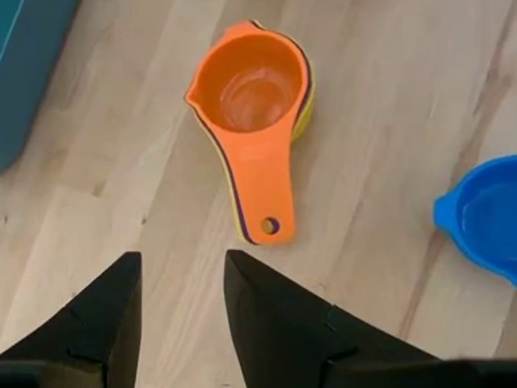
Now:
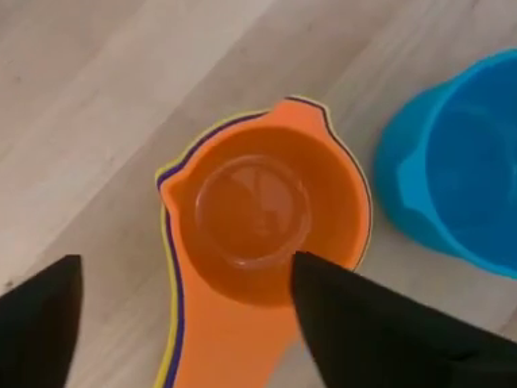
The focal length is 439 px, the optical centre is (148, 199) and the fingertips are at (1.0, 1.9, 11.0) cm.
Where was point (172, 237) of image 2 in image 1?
[202, 118]
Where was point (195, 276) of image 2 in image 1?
[222, 131]
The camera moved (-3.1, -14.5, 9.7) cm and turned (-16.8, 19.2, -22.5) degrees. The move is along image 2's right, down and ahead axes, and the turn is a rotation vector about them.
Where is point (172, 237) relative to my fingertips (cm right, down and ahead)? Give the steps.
In image 1: (202, 118)
Lens distortion: small
Without the rotation = (202, 118) rotated by (16.8, -19.2, 22.5) degrees = (111, -25)
Parallax in y = -25 − 237 = -262 px
Pixels from centre = -25 − 199 = -224 px
Depth = (focal length × move down − pixels from centre × move ahead) / parallax = (439 × (-14.5) − (-224) × 9.7) / (-262) = (-6365.5 − (-2172.8)) / (-262) = -4192.7 / (-262) = 16.0 cm
Right of the camera = (x − centre x) × depth / focal length = (172 − 148) × 16.0 / 439 = 0.9 cm
Down from the camera = (y − centre y) × depth / focal length = (237 − 199) × 16.0 / 439 = 1.4 cm
Offset = (right, down, depth) − fingertips = (0.9, 1.4, 16.0) − (1.0, 1.9, 11.0) = (-0.1, -0.5, 5.0) cm
Between the fingers? no
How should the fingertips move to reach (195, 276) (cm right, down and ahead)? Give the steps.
In image 1: (222, 131)
Lens distortion: small
Without the rotation = (222, 131) rotated by (16.8, -19.2, 22.5) degrees = (125, 0)
Parallax in y = 0 − 276 = -276 px
Pixels from centre = 0 − 199 = -199 px
Depth = (focal length × move down − pixels from centre × move ahead) / parallax = (439 × (-14.5) − (-199) × 9.7) / (-276) = (-6365.5 − (-1930.3)) / (-276) = -4435.2 / (-276) = 16.1 cm
Right of the camera = (x − centre x) × depth / focal length = (195 − 148) × 16.1 / 439 = 1.7 cm
Down from the camera = (y − centre y) × depth / focal length = (276 − 199) × 16.1 / 439 = 2.8 cm
Offset = (right, down, depth) − fingertips = (1.7, 2.8, 16.1) − (1.0, 1.9, 11.0) = (0.7, 0.9, 5.1) cm
Between the fingers? no
